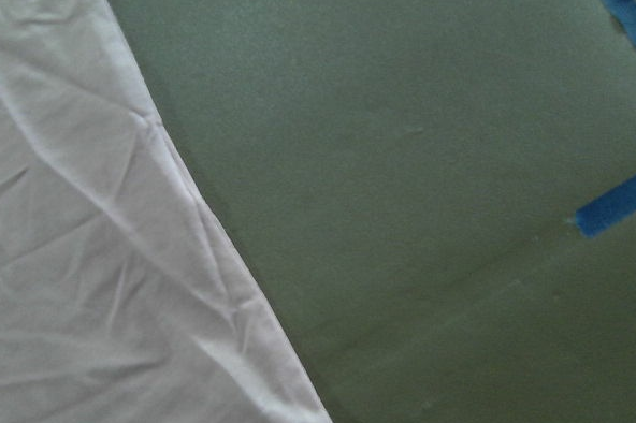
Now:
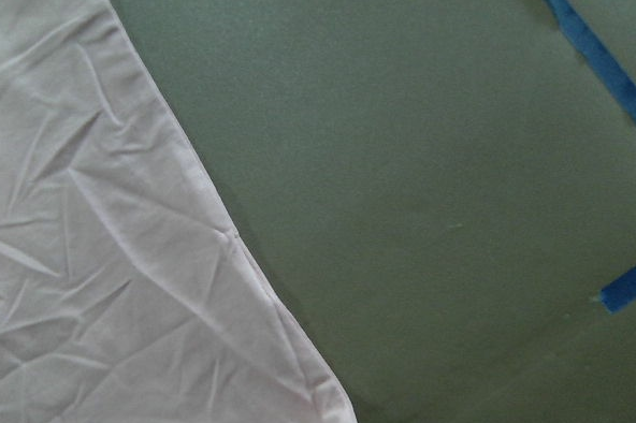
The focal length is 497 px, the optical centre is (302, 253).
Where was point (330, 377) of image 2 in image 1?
[256, 293]
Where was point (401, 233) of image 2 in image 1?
[352, 134]
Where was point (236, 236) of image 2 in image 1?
[159, 124]
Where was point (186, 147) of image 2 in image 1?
[109, 20]
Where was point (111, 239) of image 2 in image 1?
[9, 120]
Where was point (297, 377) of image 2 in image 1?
[216, 291]
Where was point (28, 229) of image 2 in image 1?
out of view
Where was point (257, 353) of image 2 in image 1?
[172, 261]
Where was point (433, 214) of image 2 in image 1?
[391, 115]
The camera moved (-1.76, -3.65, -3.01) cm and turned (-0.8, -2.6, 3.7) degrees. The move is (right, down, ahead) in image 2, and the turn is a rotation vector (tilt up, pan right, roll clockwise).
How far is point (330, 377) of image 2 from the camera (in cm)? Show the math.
In image 1: (256, 293)
Lens distortion: small
Corrected for the turn = (256, 293) rotated by (0.8, 2.6, -3.7) degrees = (281, 288)
Parallax in y = 288 - 377 = -89 px
Pixels from centre = 288 - 253 = 35 px
Depth = (focal length * move down - pixels from centre * move ahead) / parallax = (497 * (-3.65) - 35 * (-3.01)) / (-89) = (-1814.05 - (-105.35)) / (-89) = -1708.7 / (-89) = 19.2 cm
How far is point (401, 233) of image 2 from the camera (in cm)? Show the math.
In image 1: (352, 134)
Lens distortion: small
Corrected for the turn = (352, 134) rotated by (0.8, 2.6, -3.7) degrees = (367, 122)
Parallax in y = 122 - 233 = -111 px
Pixels from centre = 122 - 253 = -131 px
Depth = (focal length * move down - pixels from centre * move ahead) / parallax = (497 * (-3.65) - (-131) * (-3.01)) / (-111) = (-1814.05 - 394.31) / (-111) = -2208.36 / (-111) = 19.9 cm
